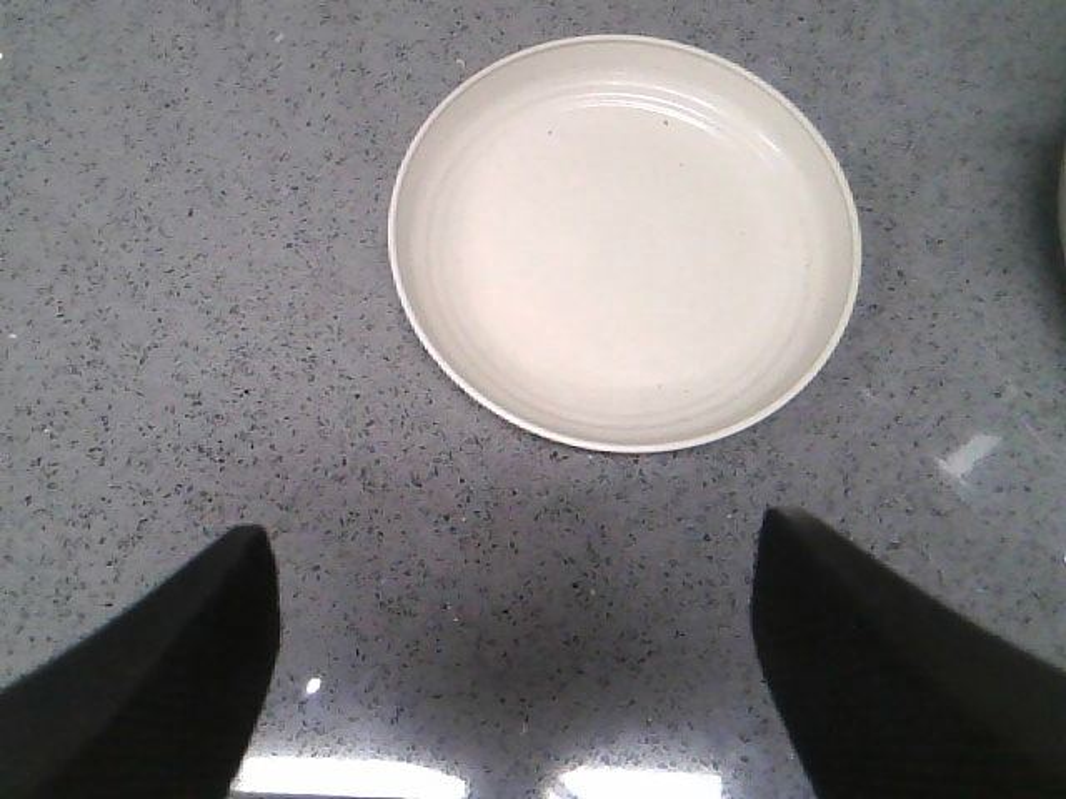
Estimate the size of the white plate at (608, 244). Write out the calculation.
Real span ≈ 19.3 cm
Edges: (390, 244), (858, 244)
Apparent span = 858 - 390 = 468 px
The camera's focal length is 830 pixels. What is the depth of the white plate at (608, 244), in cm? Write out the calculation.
Depth = focal length · real span / apparent span = 830 · 19.3 / 468 = 34.2 cm
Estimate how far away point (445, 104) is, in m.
0.37
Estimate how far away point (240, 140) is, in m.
0.39
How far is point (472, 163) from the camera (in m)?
0.37
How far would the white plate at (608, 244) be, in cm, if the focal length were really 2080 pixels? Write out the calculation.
Depth = focal length · real span / apparent span = 2080 · 19.3 / 468 = 85.8 cm
